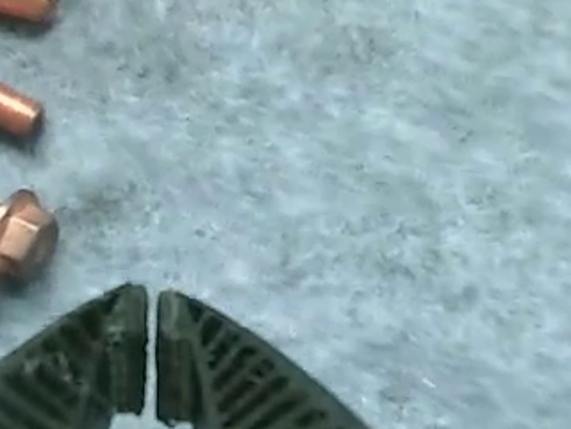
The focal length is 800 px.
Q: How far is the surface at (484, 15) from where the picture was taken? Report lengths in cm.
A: ~16.7 centimetres
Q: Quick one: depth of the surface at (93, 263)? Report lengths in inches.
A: ~6.9 inches
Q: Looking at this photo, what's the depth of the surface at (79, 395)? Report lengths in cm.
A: ~10.1 centimetres
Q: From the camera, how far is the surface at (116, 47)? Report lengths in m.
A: ~0.178 metres
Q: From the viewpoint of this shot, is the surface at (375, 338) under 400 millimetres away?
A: Yes
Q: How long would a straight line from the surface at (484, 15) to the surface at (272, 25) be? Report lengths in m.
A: ~0.044 metres
